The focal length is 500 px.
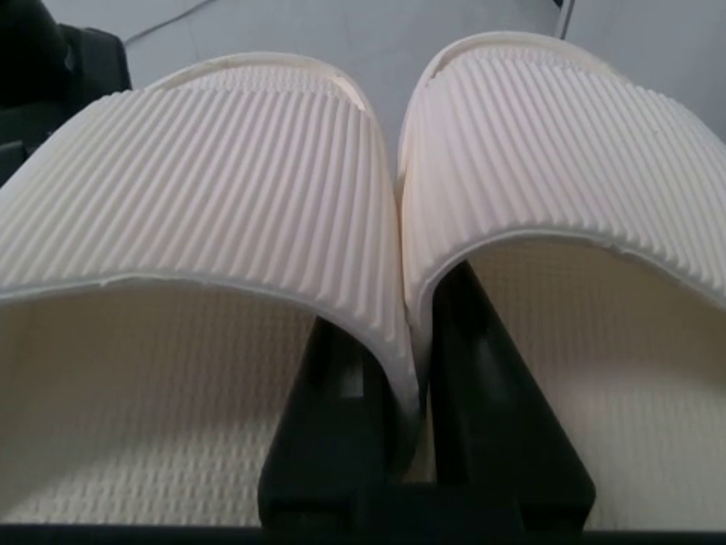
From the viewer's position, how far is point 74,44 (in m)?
0.392

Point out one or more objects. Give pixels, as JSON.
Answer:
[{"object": "white slippers", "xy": [230, 197]}]

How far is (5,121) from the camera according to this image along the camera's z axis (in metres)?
0.370

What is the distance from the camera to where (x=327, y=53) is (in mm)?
980

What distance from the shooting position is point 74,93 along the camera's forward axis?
0.386m

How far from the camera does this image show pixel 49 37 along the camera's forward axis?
1.187 ft

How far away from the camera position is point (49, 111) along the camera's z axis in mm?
378
